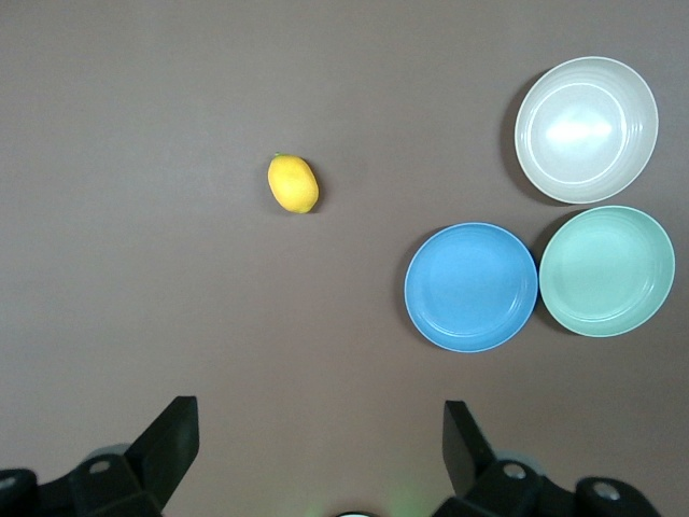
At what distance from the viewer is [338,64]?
59.5 centimetres

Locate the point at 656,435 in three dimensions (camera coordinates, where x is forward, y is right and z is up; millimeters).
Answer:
(676, 503, -282)

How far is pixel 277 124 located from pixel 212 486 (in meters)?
0.606

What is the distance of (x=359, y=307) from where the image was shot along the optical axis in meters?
0.653

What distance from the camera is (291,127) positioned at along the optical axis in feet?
2.004

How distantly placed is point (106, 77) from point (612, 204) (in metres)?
0.771

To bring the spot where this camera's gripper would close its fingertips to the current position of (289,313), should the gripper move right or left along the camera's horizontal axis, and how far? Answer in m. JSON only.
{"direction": "left", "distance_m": 0.082}

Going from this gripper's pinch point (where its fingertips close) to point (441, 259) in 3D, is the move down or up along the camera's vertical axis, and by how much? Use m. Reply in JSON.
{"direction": "up", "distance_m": 0.068}

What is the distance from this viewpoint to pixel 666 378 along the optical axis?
0.660 m

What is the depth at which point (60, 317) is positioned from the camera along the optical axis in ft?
2.180

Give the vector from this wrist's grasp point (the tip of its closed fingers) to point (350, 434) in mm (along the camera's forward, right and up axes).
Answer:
(523, 15, -221)

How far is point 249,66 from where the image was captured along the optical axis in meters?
0.598

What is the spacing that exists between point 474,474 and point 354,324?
545mm

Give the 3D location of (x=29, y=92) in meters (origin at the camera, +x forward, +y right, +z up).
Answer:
(0.610, -0.469, 0.252)

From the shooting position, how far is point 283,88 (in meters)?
0.602

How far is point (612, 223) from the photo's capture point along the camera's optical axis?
2.011 ft

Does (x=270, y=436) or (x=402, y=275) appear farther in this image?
(x=270, y=436)

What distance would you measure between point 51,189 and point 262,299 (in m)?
0.363

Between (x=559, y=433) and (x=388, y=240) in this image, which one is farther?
(x=559, y=433)

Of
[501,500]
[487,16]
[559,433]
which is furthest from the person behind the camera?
[559,433]

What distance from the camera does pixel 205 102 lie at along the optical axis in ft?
1.993

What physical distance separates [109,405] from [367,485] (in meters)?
0.452

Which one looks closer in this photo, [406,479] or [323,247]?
[323,247]

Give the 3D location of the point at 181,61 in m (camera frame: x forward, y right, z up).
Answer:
(0.599, -0.241, 0.291)

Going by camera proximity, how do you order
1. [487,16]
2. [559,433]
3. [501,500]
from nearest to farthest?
[501,500]
[487,16]
[559,433]

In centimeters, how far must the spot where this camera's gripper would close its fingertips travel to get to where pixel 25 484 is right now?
9.3

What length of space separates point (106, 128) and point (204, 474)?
0.578 meters
